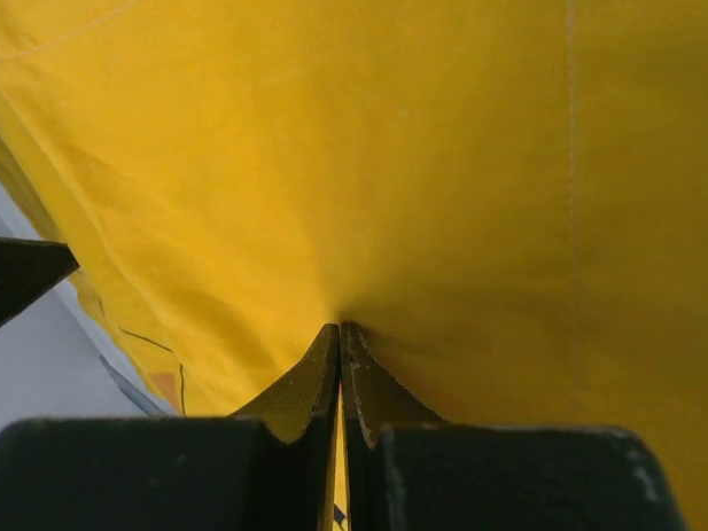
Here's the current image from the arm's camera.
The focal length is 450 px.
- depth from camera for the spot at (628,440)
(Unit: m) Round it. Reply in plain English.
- Seen from the camera, the spot at (628,440) lies at a depth of 0.03 m.
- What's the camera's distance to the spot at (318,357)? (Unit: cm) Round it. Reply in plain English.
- In this image, the depth of the spot at (318,357) is roughly 11 cm.
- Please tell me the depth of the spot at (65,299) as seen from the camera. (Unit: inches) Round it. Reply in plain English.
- The spot at (65,299) sits 24 in from the camera.
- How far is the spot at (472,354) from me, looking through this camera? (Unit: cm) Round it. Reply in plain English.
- Relative to the camera, the spot at (472,354) sits at a depth of 12 cm.
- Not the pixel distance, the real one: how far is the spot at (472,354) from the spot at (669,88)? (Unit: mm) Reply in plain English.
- As the crow flies, the spot at (472,354) to the spot at (669,88) is 73 mm.
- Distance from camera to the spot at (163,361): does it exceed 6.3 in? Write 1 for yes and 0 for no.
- 1
